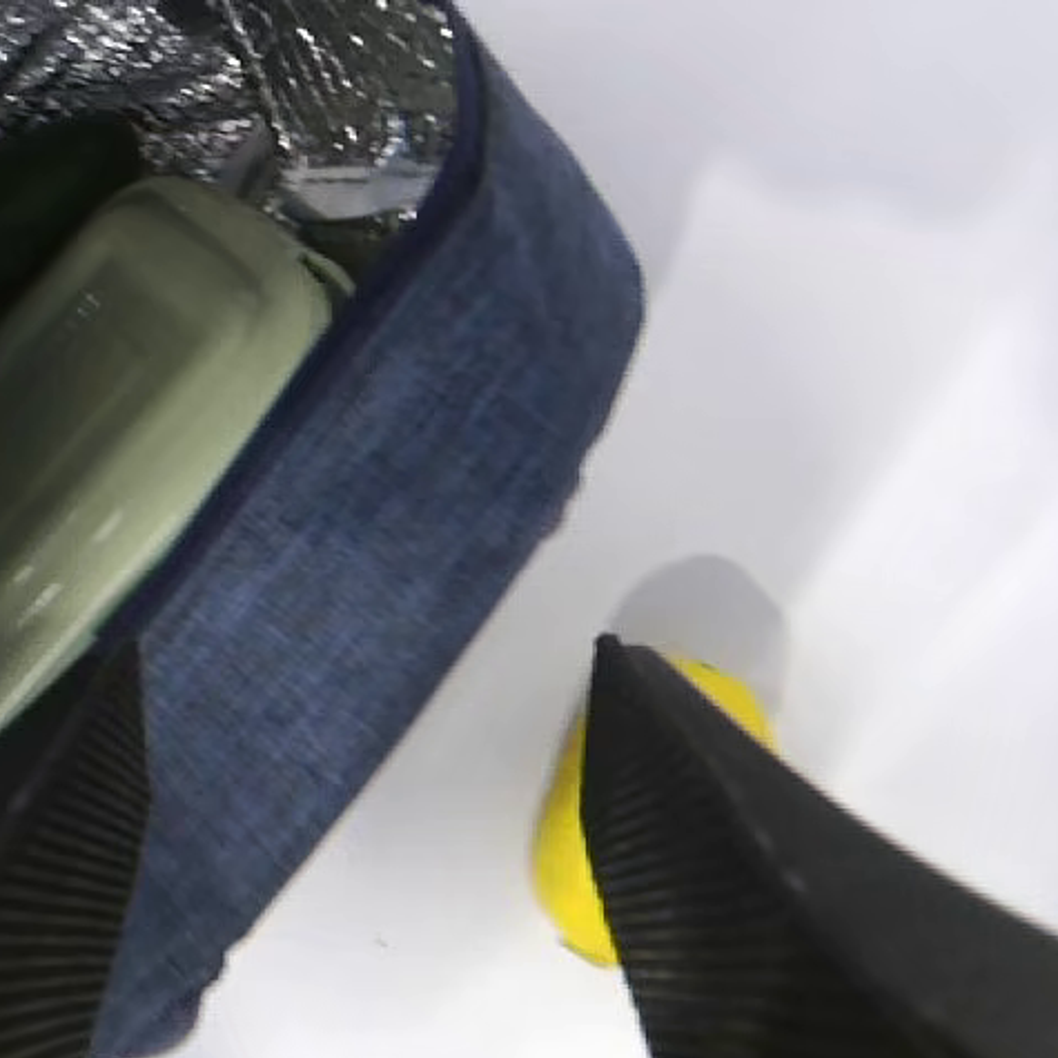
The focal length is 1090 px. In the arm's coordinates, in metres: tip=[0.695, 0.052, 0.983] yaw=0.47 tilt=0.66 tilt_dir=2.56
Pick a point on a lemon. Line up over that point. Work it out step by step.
Lemon: pixel (569, 856)
Spot straight below the gripper: (586, 678)
Offset right in the image ≈ -0.002 m
Offset up in the image ≈ -0.041 m
Image right, in the arm's axes = (cos(yaw), sin(yaw)) = (cos(0.47), sin(0.47)) = (0.892, 0.453)
Image up, in the arm's axes = (-sin(yaw), cos(yaw)) = (-0.453, 0.892)
Move = offset right * image right + offset up * image up = -0.002 * (0.892, 0.453) + (-0.041) * (-0.453, 0.892) = (0.017, -0.037) m
Target = tip + move = (0.695, 0.052) + (0.017, -0.037) = (0.712, 0.015) m
Distance to move = sqrt(0.017^2 + (-0.037)^2) = 0.041 m
Lined up before moving (within 0.02 m)? 0.041 >= 0.02, so no
